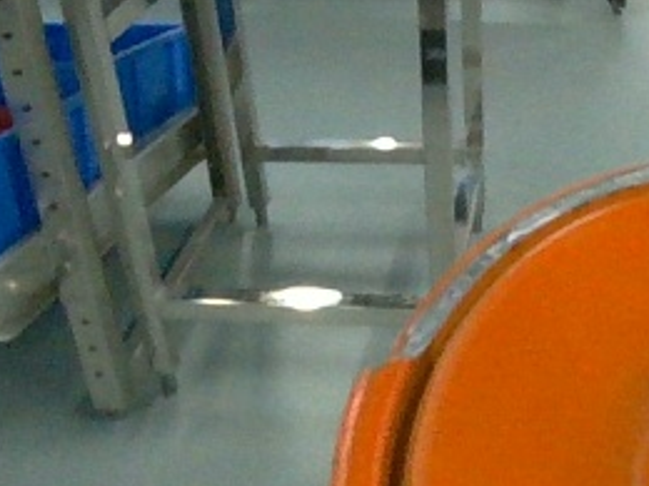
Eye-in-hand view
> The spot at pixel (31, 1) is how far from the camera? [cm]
In this image, the depth of the spot at pixel (31, 1) is roughly 137.0 cm.
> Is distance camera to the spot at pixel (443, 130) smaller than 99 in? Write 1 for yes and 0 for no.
1
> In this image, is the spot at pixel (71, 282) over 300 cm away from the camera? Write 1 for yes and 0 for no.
0
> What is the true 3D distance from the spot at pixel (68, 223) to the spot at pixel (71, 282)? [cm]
Measured point to point, the spot at pixel (68, 223) and the spot at pixel (71, 282) are 10.5 cm apart.
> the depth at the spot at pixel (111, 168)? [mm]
In camera coordinates, the spot at pixel (111, 168) has a depth of 1520 mm.
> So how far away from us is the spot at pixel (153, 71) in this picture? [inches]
In camera coordinates, the spot at pixel (153, 71) has a depth of 81.3 in.
